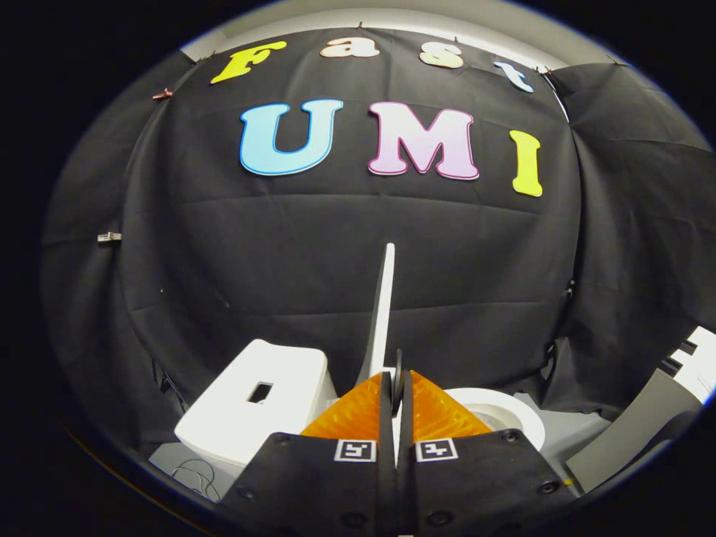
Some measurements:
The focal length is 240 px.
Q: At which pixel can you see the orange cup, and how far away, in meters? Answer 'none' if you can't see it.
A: none
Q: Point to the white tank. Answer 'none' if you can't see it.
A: (x=249, y=411)
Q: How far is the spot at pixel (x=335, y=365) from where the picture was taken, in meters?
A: 0.830 m
